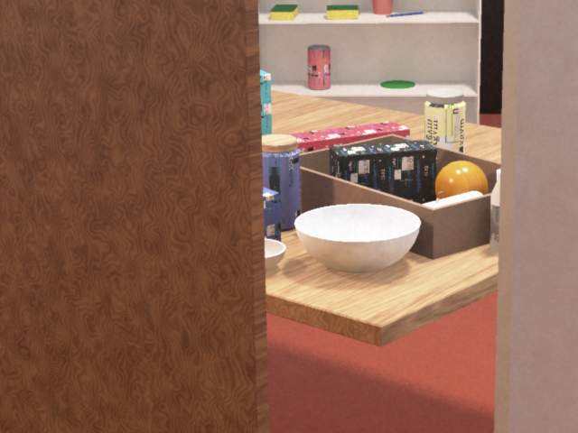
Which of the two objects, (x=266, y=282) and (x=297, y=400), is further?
(x=297, y=400)

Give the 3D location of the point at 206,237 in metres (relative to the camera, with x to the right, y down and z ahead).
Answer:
(-0.095, 0.024, 1.647)

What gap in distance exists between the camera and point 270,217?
6.994ft

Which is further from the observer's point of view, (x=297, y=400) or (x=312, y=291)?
(x=297, y=400)

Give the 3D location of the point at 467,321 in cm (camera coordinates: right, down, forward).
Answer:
(43.6, 25.7, 351.0)

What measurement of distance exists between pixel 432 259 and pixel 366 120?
883mm

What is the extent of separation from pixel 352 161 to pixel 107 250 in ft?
1.992

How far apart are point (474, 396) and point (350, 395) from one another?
26.6 cm

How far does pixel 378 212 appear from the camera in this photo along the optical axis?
2.121m

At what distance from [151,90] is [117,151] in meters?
0.104

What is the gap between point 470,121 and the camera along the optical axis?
4.243m

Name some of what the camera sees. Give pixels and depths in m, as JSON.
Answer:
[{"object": "bowl", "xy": [358, 228], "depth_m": 2.125}]

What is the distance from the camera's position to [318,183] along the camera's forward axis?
2257 mm

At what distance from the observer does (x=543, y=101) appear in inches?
64.68

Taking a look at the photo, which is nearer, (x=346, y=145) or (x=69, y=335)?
(x=69, y=335)

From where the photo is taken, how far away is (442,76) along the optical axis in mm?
4210

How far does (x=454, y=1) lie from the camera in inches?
163.09

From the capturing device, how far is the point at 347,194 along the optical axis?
2204 mm
